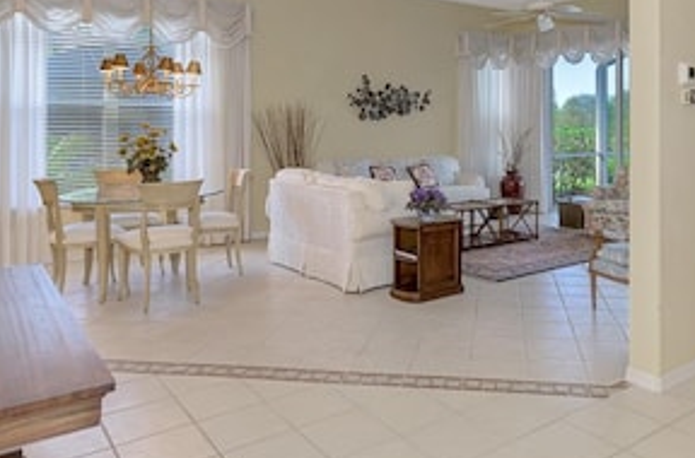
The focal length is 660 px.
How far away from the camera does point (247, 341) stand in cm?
409

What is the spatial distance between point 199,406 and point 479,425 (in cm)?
126

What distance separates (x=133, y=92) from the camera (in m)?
5.43

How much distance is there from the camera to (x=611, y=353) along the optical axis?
3624 mm

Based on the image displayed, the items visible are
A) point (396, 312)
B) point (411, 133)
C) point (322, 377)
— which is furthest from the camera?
point (411, 133)

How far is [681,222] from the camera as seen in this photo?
121 inches

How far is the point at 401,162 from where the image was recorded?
25.7ft

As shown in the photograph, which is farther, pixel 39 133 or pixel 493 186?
pixel 493 186

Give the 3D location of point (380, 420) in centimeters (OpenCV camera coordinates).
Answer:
(16, 79, 300)

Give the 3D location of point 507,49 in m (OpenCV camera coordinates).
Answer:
(2.21, -2.45, 8.52)

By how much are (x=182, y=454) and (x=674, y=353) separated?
2237 millimetres

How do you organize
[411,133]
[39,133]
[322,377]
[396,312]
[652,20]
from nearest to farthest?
[652,20] → [322,377] → [396,312] → [39,133] → [411,133]

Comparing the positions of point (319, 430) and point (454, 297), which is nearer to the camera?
point (319, 430)

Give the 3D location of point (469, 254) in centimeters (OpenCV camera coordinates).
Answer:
(119, 21, 629)

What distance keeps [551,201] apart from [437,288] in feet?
15.3

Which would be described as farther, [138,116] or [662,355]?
[138,116]

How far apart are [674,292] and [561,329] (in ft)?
3.43

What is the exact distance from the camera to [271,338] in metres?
4.12

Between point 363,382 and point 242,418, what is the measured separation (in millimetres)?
620

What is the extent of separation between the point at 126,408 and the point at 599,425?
6.80 feet

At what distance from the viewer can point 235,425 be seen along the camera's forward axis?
3.04 m

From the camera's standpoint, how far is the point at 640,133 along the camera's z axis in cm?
297

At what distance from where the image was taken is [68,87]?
625 centimetres
